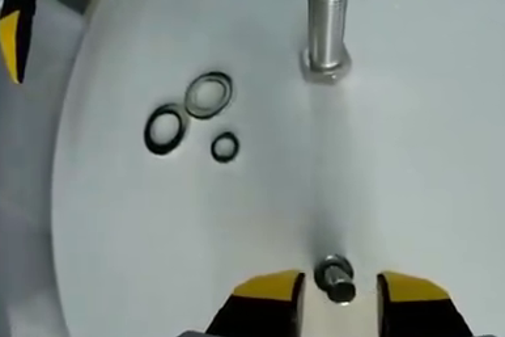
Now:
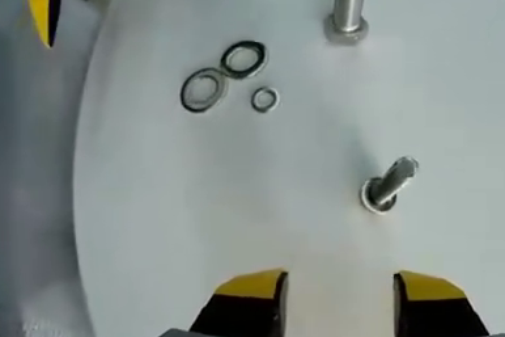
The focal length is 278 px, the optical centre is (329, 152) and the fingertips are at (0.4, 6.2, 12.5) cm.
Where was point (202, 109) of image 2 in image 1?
[164, 150]
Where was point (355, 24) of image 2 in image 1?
[333, 60]
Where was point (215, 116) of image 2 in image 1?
[176, 159]
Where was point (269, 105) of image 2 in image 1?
[229, 155]
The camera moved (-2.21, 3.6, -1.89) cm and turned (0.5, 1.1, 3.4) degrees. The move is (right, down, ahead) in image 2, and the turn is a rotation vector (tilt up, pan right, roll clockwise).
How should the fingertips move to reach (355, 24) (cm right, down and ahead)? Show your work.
In image 1: (333, 60)
Lens distortion: too large to triangulate
Depth ≈ 18.1 cm
Right of the camera ≈ 1.8 cm
Down from the camera ≈ -9.0 cm
Offset = (right, down, depth) − fingertips = (1.8, -9.0, 18.1) − (0.4, 6.2, 12.5) = (1.4, -15.2, 5.6) cm
Is that point where the fingertips would close? no
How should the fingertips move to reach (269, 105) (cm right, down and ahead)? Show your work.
In image 1: (229, 155)
Lens distortion: small
With the camera's turn undone = (229, 155) rotated by (-0.5, -1.1, -3.4) degrees = (223, 164)
Disparity in y = 164 − 105 = 59 px
Pixels from centre = 164 − 152 = 12 px
Depth = (focal length × move down − pixels from centre × move ahead) / disparity = (278 × 3.6 − 12 × (-1.89)) / 59 = (1000.8 − (-22.68)) / 59 = 1023.48 / 59 = 17.3 cm
Right of the camera ≈ -3.9 cm
Down from the camera ≈ -3.0 cm
Offset = (right, down, depth) − fingertips = (-3.9, -3.0, 17.3) − (0.4, 6.2, 12.5) = (-4.3, -9.2, 4.8) cm
Is that point where the fingertips would close? no
